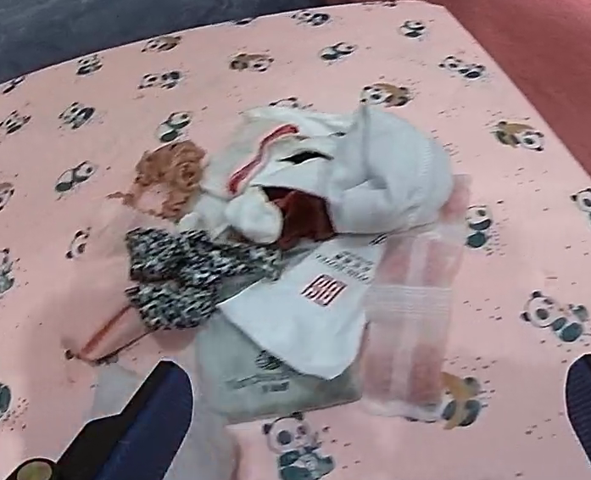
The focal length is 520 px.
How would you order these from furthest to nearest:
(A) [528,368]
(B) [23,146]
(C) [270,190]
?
(B) [23,146] → (C) [270,190] → (A) [528,368]

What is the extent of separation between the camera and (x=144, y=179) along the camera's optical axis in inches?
12.50

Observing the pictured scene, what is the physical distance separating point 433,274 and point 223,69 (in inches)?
10.09

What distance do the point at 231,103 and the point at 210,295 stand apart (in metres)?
0.173

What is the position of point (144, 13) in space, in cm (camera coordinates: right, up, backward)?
(-19.7, 27.7, -59.1)

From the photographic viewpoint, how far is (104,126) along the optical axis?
0.368m

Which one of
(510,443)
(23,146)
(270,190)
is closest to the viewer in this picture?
(510,443)

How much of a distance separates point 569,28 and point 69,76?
0.459m

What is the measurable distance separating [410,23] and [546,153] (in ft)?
0.629

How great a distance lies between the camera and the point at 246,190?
0.897 ft

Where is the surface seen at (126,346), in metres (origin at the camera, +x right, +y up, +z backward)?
(-0.089, -0.055, -0.259)

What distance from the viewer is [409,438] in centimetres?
21.7

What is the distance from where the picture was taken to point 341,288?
0.779 ft

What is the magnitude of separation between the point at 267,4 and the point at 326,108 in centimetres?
43.2

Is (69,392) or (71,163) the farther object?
(71,163)

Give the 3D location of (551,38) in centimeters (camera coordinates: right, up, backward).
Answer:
(24.0, 19.4, -42.9)

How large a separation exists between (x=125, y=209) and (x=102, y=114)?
12.9 cm

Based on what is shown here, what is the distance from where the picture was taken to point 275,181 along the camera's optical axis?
0.274 m

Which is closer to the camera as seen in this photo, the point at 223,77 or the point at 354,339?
the point at 354,339

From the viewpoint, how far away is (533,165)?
308 millimetres

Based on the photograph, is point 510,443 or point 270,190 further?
point 270,190

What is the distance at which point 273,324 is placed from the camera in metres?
0.233

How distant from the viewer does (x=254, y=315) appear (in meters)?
0.236
